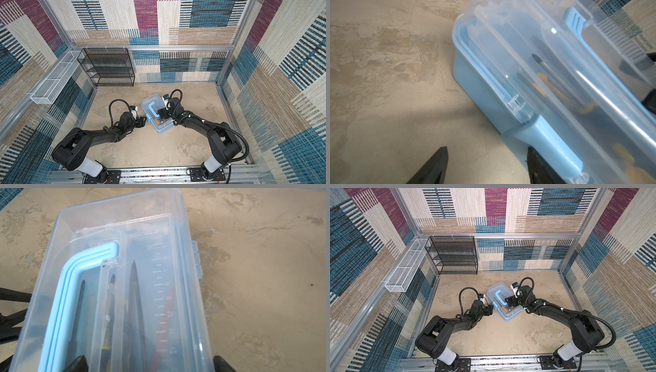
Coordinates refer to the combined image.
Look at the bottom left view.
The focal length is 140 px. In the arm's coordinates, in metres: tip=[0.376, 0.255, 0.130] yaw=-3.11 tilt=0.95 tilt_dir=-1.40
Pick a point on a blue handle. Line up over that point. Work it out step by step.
Blue handle: at (71, 282)
Spot straight below the gripper: (163, 364)
Error right in the image ~ -0.068 m
Error up in the image ~ 0.062 m
Image right, in the arm's axes = (cos(yaw), sin(yaw)) = (cos(-3.11), sin(-3.11)) = (-1.000, -0.032)
Image up, in the arm's axes = (-sin(yaw), cos(yaw)) = (0.032, -1.000)
Move = error right * image right + error up * image up = -0.068 * (-1.000, -0.032) + 0.062 * (0.032, -1.000) = (0.070, -0.060) m
New position = tip + move = (0.376, 0.255) + (0.070, -0.060) = (0.446, 0.195) m
Distance to move = sqrt(0.070**2 + (-0.060)**2) = 0.092 m
Lined up before moving (within 0.02 m)? 0.092 >= 0.02, so no
